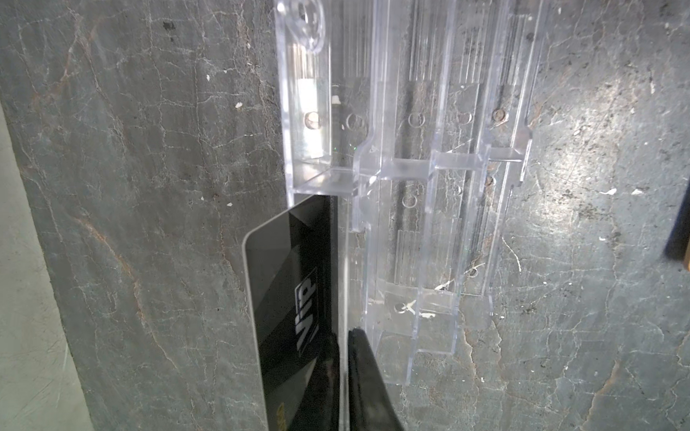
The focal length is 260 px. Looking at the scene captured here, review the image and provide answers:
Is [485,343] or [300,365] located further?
[485,343]

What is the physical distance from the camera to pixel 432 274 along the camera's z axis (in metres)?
0.20

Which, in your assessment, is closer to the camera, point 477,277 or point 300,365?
point 300,365

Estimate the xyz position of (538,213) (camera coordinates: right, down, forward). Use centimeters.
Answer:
(12.1, -0.1, 16.5)

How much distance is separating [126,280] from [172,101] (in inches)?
7.25

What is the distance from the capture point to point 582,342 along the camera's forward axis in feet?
0.63

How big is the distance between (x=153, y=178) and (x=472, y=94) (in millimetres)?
245

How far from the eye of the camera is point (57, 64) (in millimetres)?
195

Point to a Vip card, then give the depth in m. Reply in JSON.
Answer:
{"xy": [290, 284], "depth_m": 0.090}

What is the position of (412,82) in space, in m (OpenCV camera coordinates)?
(0.040, -0.074, 0.152)

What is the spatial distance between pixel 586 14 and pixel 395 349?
237 mm

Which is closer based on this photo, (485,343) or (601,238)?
(601,238)

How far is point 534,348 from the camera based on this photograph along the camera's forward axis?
0.20 meters

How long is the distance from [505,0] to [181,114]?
0.21m

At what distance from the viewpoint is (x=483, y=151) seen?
0.16m

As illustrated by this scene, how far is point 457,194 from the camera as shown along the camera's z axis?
0.559ft

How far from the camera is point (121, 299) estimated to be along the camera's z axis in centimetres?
27.8

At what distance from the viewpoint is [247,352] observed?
0.876ft
